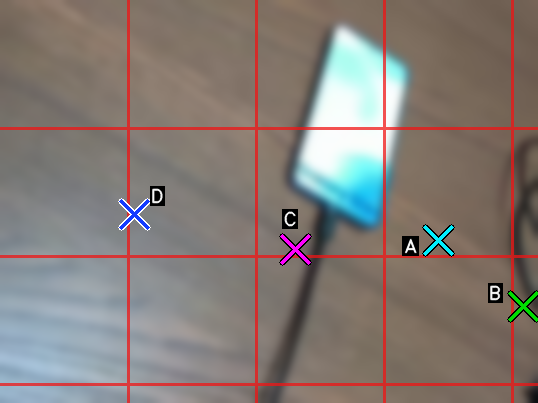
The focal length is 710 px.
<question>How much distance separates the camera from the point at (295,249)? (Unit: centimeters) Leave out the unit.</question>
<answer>48.2</answer>
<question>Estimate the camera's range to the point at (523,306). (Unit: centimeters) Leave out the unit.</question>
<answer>59.0</answer>
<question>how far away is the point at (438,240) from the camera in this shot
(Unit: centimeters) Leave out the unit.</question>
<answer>56.1</answer>
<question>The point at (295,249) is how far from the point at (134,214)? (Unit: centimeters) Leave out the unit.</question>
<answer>11.7</answer>
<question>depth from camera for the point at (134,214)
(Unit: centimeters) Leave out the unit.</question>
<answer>42.0</answer>
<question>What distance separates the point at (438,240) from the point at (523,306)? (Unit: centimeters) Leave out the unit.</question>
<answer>9.0</answer>
